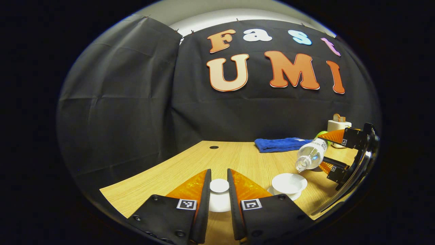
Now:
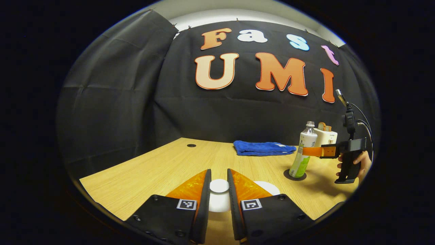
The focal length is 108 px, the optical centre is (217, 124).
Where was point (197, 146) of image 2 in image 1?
[220, 147]
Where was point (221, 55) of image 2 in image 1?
[231, 57]
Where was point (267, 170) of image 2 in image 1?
[291, 164]
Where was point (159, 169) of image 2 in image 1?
[188, 172]
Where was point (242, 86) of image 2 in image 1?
[257, 85]
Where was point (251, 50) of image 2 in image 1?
[259, 49]
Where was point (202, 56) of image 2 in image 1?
[213, 59]
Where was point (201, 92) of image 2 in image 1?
[217, 95]
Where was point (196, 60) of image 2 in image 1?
[208, 63]
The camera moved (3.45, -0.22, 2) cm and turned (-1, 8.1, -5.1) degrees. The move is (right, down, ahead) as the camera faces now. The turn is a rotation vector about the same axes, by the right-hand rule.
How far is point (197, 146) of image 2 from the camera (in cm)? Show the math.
In image 1: (220, 147)
Lens distortion: small
With the camera's turn undone = (220, 147) rotated by (1, -8.1, 5.1) degrees = (203, 145)
Disparity in x = 203 - 197 = 6 px, too small to triangulate
Estimated depth: about 66.3 cm
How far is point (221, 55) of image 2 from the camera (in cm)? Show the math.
In image 1: (231, 57)
Lens distortion: too large to triangulate
Estimated depth: about 67.3 cm
